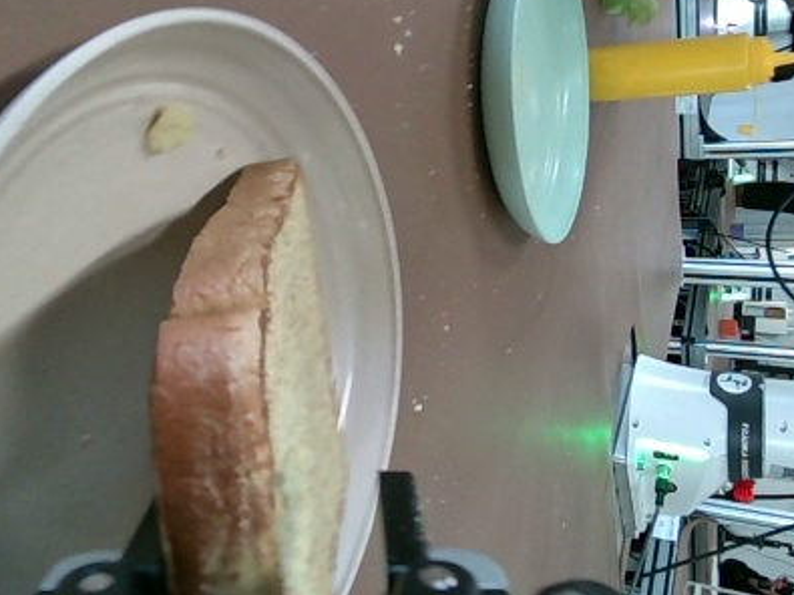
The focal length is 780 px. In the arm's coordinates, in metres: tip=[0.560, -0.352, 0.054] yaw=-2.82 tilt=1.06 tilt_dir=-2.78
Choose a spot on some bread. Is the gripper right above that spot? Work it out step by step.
Bread: pixel (254, 392)
Where the gripper would land: (106, 471)
Error right in the image ≈ -0.037 m (measured parallel to the ground, though from here the point appears right of the landing spot)
Error up in the image ≈ 0.038 m
Image right, in the arm's axes = (cos(yaw), sin(yaw)) = (cos(-2.82), sin(-2.82)) = (-0.949, -0.316)
Image up, in the arm's axes = (-sin(yaw), cos(yaw)) = (0.316, -0.949)
Move = error right × image right + error up × image up = -0.037 × (-0.949, -0.316) + 0.038 × (0.316, -0.949) = (0.047, -0.024) m
Target = tip + move = (0.560, -0.352) + (0.047, -0.024) = (0.607, -0.376) m
Distance to move = √(0.047² + (-0.024)²) = 0.053 m
Lined up (within 0.02 m)? 0.053 ≥ 0.02, so no
